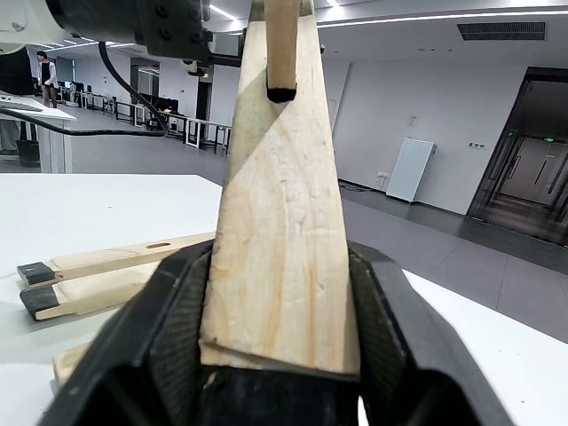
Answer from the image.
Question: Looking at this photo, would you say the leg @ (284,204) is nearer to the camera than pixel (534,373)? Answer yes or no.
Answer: yes

